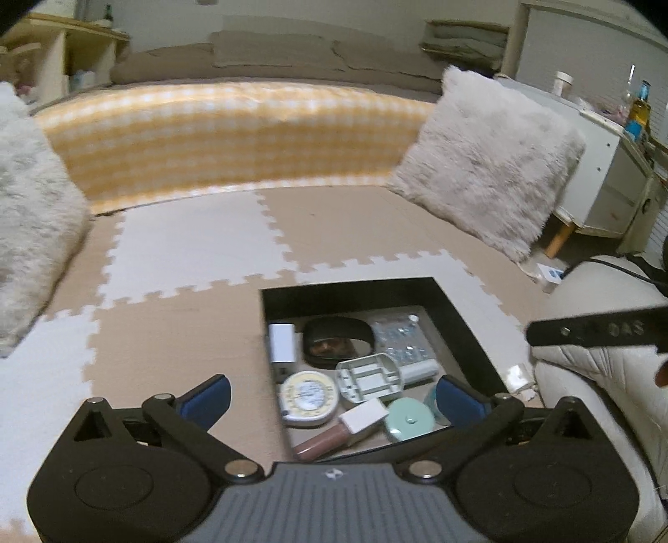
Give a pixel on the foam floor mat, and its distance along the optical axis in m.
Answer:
[175,334], 0.324 m

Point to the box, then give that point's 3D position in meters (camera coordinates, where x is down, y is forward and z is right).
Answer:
[455, 318], at (0.014, 0.315, 0.131)

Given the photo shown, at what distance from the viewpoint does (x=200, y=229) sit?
19.09 inches

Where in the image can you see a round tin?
(309,395)

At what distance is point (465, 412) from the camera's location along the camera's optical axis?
10.6 centimetres

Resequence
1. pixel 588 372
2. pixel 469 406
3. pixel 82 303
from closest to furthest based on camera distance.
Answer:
pixel 469 406 → pixel 588 372 → pixel 82 303

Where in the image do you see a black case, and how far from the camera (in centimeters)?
(337, 339), 31.5 centimeters

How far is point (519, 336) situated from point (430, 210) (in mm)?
362

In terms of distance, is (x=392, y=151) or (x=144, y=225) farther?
(x=392, y=151)

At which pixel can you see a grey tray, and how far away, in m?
(370,376), 0.304 m

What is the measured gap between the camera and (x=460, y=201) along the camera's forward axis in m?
0.58

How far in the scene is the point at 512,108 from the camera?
46.9 cm

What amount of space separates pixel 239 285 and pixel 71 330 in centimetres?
24.4

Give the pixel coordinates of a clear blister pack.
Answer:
(400, 341)

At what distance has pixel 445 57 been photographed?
1.59 metres

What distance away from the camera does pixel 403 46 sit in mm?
1616

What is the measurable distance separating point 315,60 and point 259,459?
1.82m

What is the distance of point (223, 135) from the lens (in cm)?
49.0

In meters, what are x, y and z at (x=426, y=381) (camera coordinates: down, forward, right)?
(0.084, 0.320, 0.101)

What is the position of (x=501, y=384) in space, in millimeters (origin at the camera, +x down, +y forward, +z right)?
(73, 249, 155)

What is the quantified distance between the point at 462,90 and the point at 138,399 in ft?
2.62

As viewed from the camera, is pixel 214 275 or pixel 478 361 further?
pixel 214 275

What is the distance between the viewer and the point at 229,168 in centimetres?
56.2
